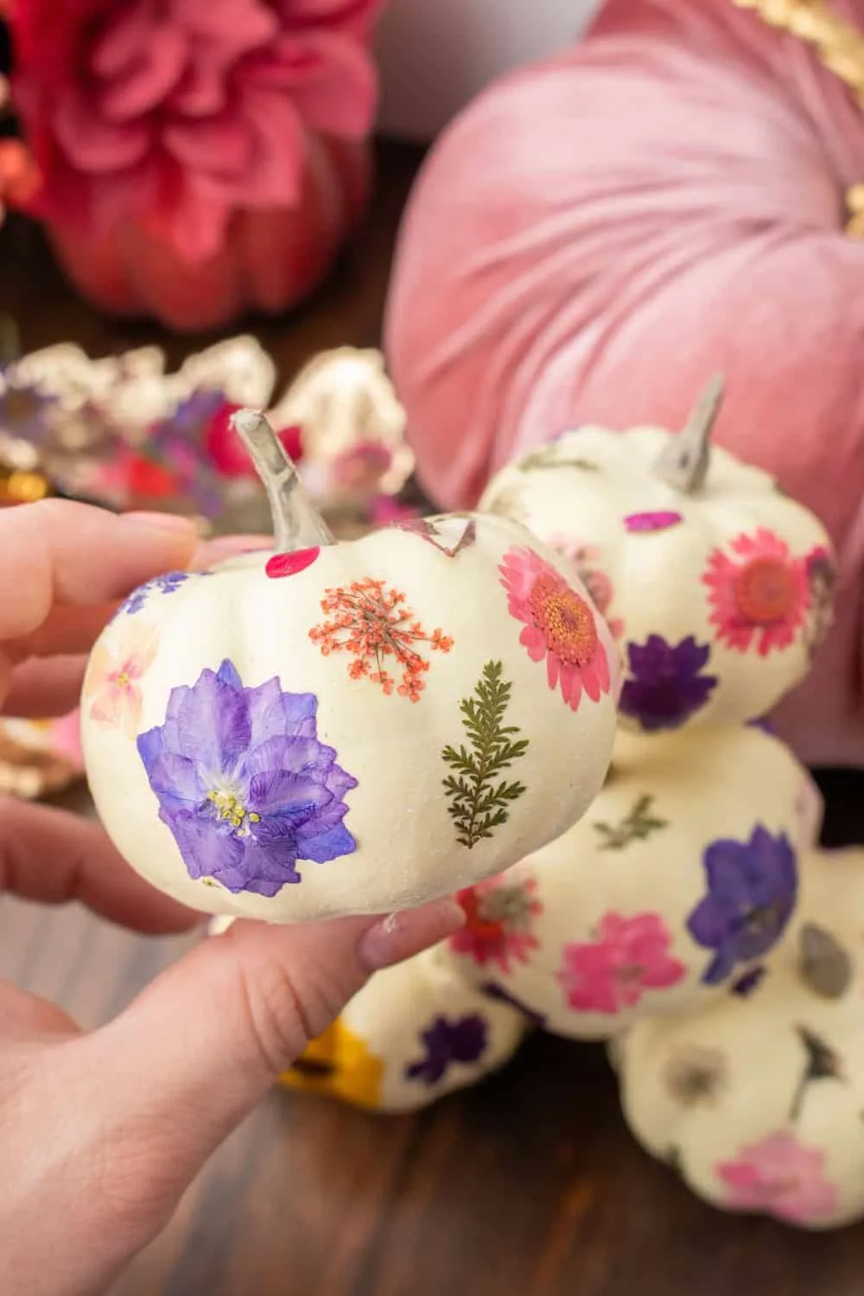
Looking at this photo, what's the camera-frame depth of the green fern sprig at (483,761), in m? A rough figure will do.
0.28
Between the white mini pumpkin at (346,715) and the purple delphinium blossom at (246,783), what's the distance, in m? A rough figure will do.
0.02
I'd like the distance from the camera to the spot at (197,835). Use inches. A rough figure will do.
11
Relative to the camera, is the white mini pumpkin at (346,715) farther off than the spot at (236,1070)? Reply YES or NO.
NO
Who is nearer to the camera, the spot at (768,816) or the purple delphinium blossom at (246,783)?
purple delphinium blossom at (246,783)
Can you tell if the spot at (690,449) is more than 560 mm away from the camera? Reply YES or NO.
NO
